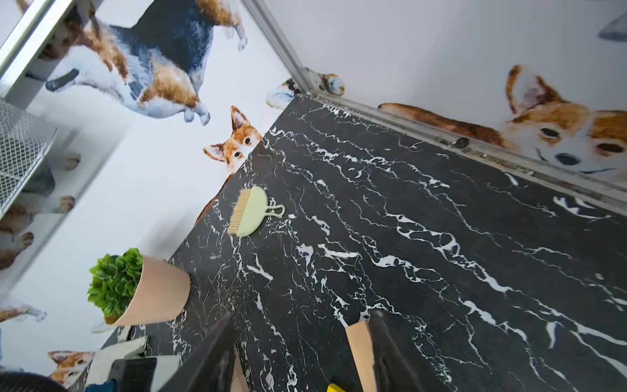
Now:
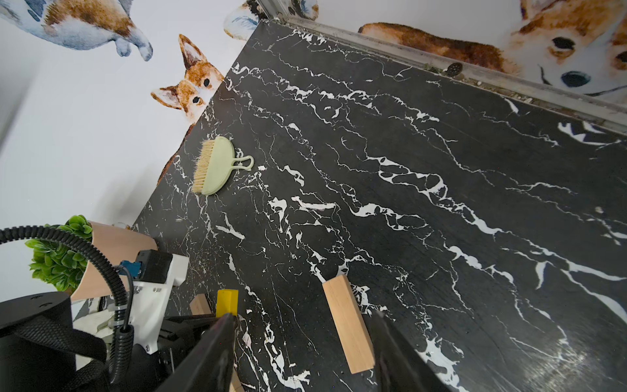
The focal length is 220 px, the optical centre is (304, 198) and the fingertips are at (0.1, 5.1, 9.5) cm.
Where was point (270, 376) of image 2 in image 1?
out of view
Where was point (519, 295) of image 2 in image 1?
[533, 354]
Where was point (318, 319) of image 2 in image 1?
[341, 365]
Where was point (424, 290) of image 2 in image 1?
[442, 342]
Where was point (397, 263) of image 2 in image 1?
[415, 313]
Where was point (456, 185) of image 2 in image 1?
[467, 244]
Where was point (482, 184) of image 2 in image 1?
[491, 245]
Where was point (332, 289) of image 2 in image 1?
[354, 335]
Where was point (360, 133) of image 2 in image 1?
[380, 192]
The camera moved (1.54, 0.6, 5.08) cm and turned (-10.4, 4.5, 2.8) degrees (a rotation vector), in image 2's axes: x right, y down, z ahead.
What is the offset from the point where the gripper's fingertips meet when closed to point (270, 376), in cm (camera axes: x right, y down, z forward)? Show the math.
Same point in image 1: out of view, so can't triangulate
Estimated depth ~ 28.9 cm
Right of the camera ~ -4.5 cm
Down from the camera ~ 21.9 cm
Offset = (right, down, depth) - fingertips = (-4.5, 21.9, 28.9) - (0.1, 5.1, 9.5) = (-4.6, 16.8, 19.4) cm
Between the fingers? no
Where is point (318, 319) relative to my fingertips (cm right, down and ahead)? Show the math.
Same point in image 1: (341, 365)
Lens distortion: small, but non-square pixels can throw off triangulation
Estimated depth ~ 27.4 cm
Right of the camera ~ 1.8 cm
Down from the camera ~ 14.1 cm
Offset = (right, down, depth) - fingertips = (1.8, 14.1, 27.4) - (0.1, 5.1, 9.5) = (1.7, 9.0, 17.9) cm
Between the fingers? no
